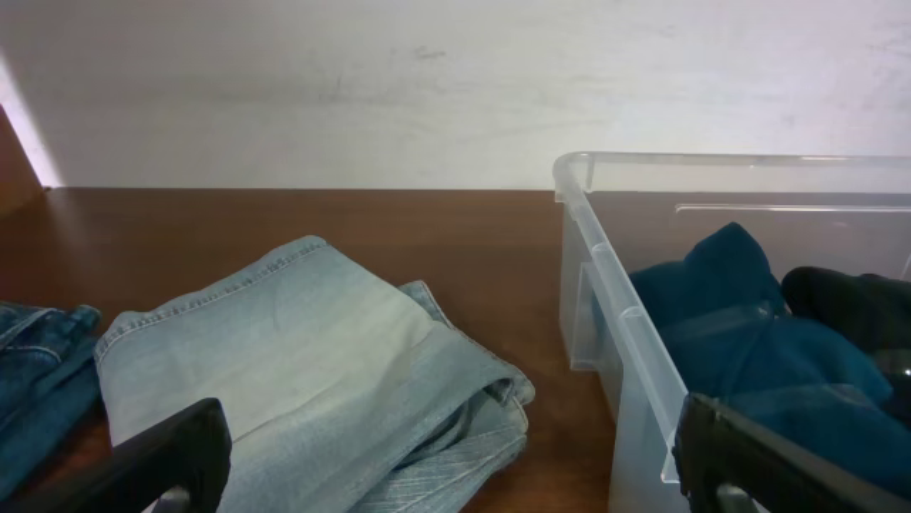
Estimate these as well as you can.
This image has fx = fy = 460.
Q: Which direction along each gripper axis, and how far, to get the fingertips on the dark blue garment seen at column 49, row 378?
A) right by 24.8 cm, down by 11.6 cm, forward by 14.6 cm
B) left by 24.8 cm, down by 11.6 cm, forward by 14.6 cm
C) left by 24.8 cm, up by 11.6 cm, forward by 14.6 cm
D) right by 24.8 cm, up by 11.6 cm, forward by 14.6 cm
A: B
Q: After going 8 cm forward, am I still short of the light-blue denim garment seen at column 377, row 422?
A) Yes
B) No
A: A
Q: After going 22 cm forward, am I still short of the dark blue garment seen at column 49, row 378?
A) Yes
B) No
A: B
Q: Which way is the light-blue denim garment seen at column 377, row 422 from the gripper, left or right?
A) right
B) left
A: B
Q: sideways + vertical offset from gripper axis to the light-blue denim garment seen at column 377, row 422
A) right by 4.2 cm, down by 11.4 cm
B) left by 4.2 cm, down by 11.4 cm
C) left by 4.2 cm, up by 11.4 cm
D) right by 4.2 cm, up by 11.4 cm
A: B
